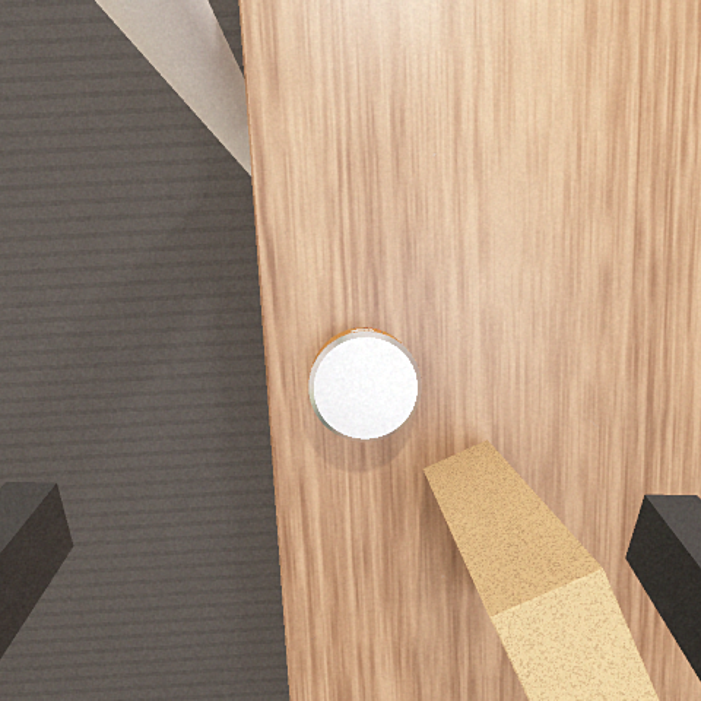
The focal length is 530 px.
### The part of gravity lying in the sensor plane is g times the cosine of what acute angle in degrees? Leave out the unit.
81

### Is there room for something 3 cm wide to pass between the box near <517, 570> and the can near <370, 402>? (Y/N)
Y

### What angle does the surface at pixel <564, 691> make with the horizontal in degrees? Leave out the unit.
0

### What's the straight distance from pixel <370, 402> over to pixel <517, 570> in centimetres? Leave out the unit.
16

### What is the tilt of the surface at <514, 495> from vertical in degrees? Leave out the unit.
0

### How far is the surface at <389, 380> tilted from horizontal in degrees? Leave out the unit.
0

